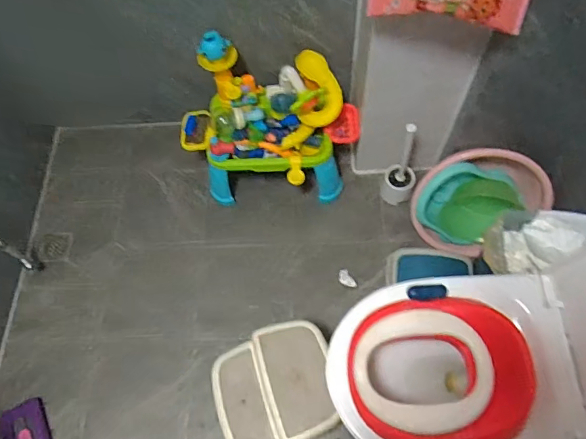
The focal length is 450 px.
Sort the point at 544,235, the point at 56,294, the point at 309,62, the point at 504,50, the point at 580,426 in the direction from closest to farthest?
the point at 580,426, the point at 504,50, the point at 544,235, the point at 309,62, the point at 56,294

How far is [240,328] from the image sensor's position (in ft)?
4.316

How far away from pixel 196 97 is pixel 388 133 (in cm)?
59.5

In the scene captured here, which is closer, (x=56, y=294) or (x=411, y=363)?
(x=411, y=363)

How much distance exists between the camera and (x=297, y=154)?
1267mm

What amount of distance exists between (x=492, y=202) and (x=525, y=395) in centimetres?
58.6

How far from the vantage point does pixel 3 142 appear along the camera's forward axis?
1.305m

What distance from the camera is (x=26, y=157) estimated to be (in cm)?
137.6

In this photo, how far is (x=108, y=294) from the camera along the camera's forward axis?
1338 mm

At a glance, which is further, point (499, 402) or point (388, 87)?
point (388, 87)

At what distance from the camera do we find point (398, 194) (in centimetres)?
139.5

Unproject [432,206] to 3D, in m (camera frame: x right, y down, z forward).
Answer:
(0.387, -0.037, 1.247)

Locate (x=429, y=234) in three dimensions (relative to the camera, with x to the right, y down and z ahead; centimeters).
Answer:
(38.5, 4.4, 126.8)

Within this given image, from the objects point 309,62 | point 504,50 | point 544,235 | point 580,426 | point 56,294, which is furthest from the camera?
point 56,294

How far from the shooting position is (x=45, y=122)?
1.416 meters

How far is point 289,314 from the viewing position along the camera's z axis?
130.6 cm

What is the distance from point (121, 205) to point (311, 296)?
2.207 feet

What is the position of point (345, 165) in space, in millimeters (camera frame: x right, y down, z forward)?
(167, -171, 1433)

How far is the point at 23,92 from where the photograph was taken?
1.348 meters

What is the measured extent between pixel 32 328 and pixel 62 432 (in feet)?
0.988

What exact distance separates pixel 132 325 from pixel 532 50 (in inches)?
48.31

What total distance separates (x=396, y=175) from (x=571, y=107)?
0.469 metres

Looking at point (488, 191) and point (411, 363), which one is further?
point (488, 191)
